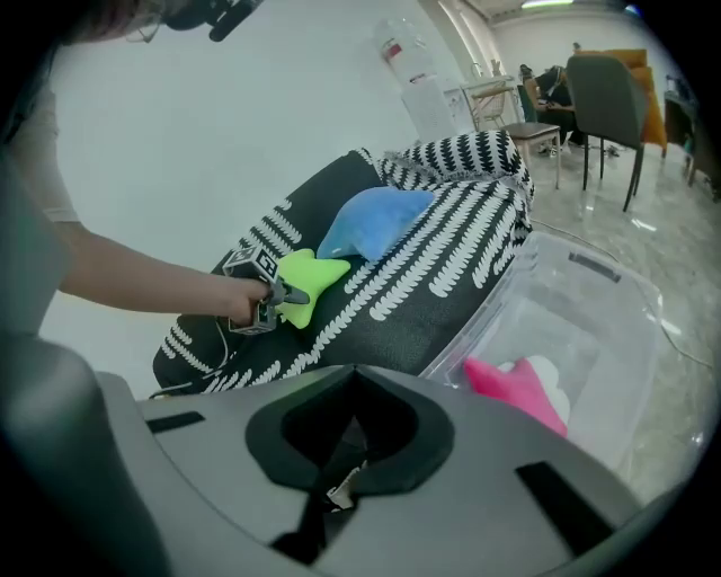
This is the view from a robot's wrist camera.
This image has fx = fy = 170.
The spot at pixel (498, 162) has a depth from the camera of 37.7 cm.
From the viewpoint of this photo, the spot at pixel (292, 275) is 46.9 cm away.
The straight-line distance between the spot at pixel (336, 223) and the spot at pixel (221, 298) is 35.3 cm.
